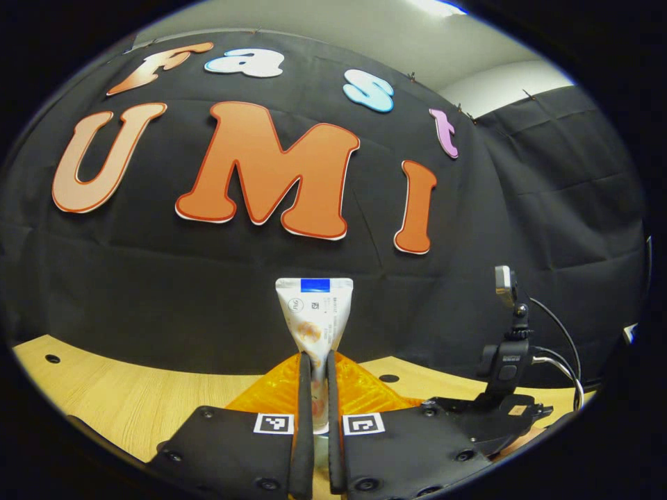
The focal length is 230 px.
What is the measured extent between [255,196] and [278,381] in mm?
399

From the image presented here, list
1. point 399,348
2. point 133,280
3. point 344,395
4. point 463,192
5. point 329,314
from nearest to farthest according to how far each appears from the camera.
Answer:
point 344,395 < point 329,314 < point 133,280 < point 399,348 < point 463,192

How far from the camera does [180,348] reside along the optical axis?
0.344m

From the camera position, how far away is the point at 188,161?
338mm

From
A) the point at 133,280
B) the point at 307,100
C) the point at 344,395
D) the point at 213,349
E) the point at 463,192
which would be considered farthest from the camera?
the point at 463,192

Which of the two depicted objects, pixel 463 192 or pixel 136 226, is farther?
pixel 463 192

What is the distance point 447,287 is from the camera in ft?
2.254

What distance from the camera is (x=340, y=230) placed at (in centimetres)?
51.0

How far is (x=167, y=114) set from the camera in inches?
11.63

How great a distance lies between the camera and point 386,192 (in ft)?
1.918

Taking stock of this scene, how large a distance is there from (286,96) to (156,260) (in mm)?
532

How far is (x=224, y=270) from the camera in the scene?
391 millimetres

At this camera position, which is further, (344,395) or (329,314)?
(329,314)

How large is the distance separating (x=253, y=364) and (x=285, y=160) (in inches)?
20.84

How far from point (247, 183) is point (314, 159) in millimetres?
170

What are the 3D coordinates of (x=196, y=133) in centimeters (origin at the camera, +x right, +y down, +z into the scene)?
(-27.7, -28.0, 33.8)

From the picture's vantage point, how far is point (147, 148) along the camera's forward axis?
285mm

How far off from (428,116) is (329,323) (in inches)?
39.76

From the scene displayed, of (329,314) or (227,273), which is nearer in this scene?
(329,314)

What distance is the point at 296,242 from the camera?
46.3cm

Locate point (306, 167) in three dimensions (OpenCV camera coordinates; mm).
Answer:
(-57, -210, 465)

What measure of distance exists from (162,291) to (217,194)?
0.792ft

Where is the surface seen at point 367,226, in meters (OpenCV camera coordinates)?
(0.087, -0.069, 0.553)
